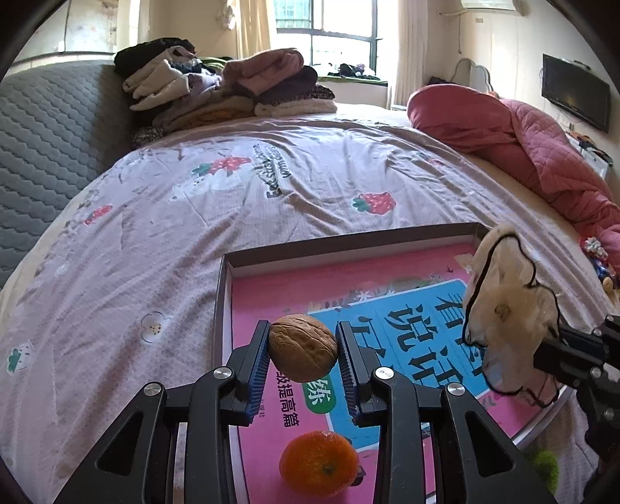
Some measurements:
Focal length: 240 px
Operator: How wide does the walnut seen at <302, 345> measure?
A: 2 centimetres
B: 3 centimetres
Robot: B
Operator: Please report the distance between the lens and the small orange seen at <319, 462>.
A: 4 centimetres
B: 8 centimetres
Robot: B
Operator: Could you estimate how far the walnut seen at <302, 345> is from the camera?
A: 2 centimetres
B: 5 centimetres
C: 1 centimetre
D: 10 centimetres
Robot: D
